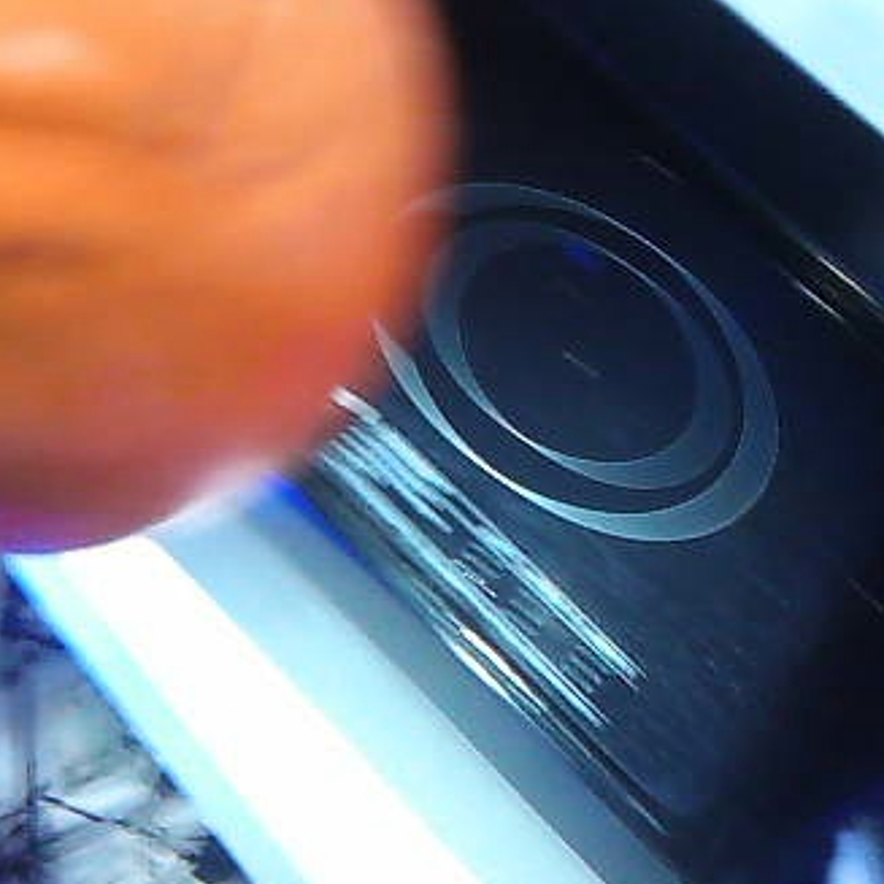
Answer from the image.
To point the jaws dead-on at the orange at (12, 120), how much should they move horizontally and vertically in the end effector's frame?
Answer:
Go 24 mm left and 53 mm up.
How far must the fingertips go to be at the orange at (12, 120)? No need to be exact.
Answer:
Looks like 60 mm.
